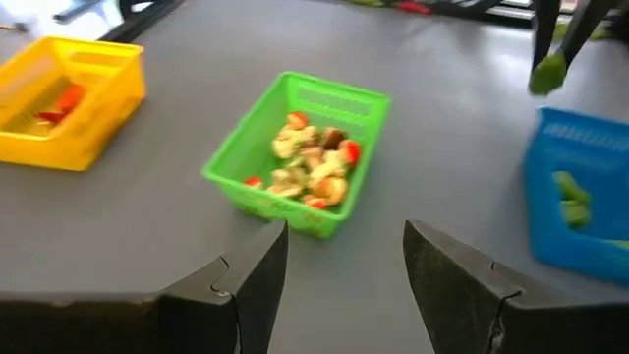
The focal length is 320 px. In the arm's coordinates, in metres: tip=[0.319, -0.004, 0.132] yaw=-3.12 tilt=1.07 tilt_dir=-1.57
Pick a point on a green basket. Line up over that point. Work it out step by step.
Green basket: at (299, 152)
Spot straight below the gripper: (325, 346)
Error right in the image: about -0.024 m
Error up in the image: about 0.163 m
Image right, in the arm's axes = (cos(yaw), sin(yaw)) = (cos(-3.12), sin(-3.12)) = (-1.000, -0.022)
Image up, in the arm's axes = (-sin(yaw), cos(yaw)) = (0.022, -1.000)
Move = error right * image right + error up * image up = -0.024 * (-1.000, -0.022) + 0.163 * (0.022, -1.000) = (0.028, -0.162) m
Goal = tip + move = (0.319, -0.004) + (0.028, -0.162) = (0.347, -0.166) m
Distance to move = sqrt(0.028^2 + (-0.162)^2) = 0.164 m
Already lined up (within 0.02 m)? 0.164 >= 0.02, so no
